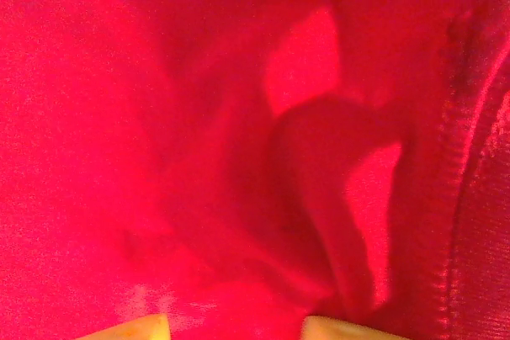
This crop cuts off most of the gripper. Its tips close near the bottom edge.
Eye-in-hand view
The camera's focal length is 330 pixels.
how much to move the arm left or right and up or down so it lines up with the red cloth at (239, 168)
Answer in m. Left 0.001m / up 0.044m
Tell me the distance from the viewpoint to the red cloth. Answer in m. 0.086m
